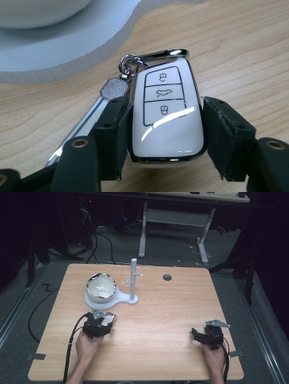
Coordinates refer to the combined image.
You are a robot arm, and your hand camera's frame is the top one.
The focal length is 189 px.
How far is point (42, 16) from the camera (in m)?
0.12
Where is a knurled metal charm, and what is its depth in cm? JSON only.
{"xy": [112, 89], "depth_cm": 12.4}
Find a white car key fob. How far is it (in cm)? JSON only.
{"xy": [167, 115], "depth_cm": 8.5}
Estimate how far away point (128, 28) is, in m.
0.16
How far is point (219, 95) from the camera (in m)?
0.14
